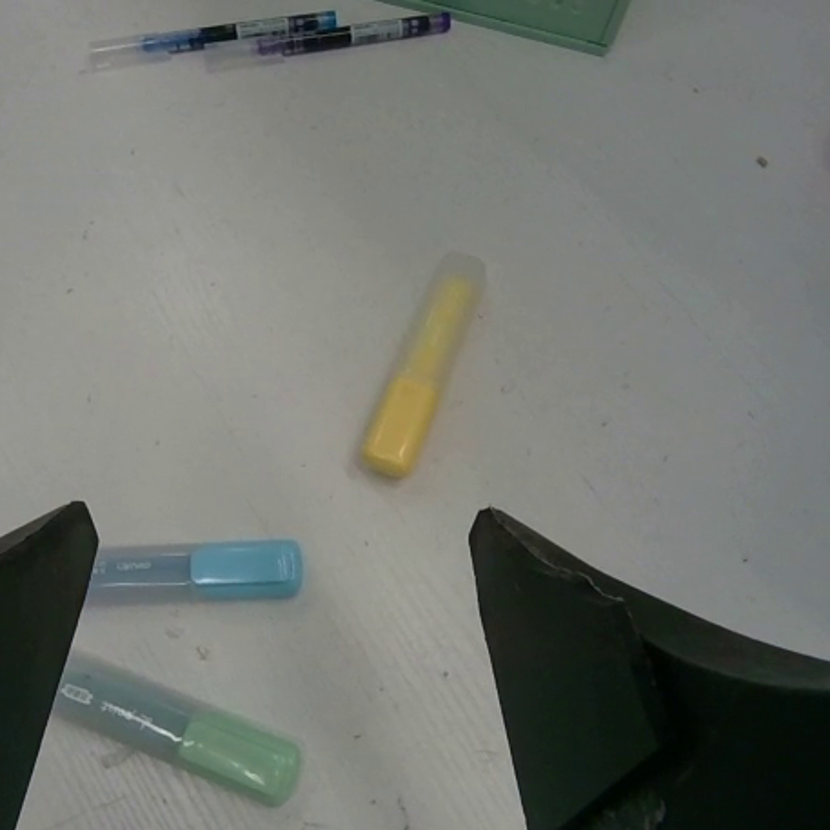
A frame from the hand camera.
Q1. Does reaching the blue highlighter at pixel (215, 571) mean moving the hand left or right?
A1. Left.

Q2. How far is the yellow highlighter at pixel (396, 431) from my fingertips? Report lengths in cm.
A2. 16.6cm.

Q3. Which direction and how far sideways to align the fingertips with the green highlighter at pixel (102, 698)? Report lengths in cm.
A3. Left 7.7cm.

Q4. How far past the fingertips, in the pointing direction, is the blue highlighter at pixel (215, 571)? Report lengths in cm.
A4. 6.1cm.

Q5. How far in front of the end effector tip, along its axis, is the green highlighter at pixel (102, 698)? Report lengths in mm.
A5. 18mm.

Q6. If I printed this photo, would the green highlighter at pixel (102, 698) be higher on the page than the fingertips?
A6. No.

